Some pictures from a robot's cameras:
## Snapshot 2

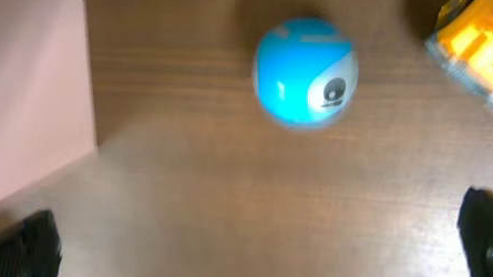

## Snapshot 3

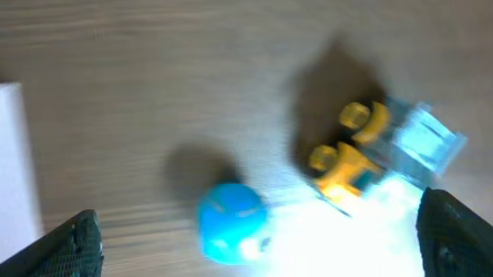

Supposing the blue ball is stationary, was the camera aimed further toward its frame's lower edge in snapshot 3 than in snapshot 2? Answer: No.
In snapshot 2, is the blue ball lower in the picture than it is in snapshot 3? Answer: No.
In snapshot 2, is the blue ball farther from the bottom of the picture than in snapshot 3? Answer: Yes.
